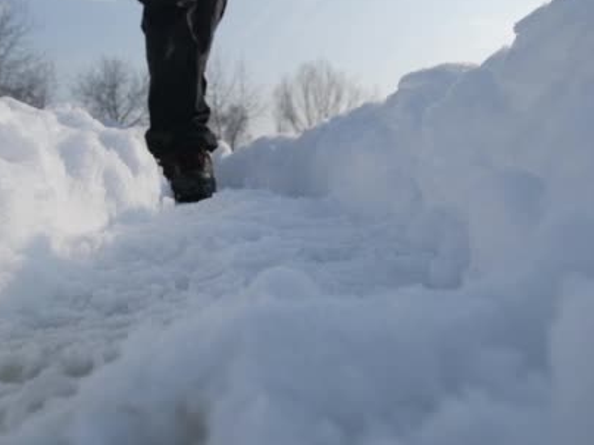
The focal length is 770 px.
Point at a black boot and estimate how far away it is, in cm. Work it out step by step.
Location: (190, 175)
Endpoints: (165, 156), (212, 196)
Apparent size = √((212 - 165)² + (196 - 156)²) = 62 px
True size ≈ 15.5 cm
Distance from the camera = focal length × true size / apparent size = 770 × 15.5 / 62 = 192.5 cm
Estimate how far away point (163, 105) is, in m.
1.883
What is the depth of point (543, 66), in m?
1.090
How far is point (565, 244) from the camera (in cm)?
86.4
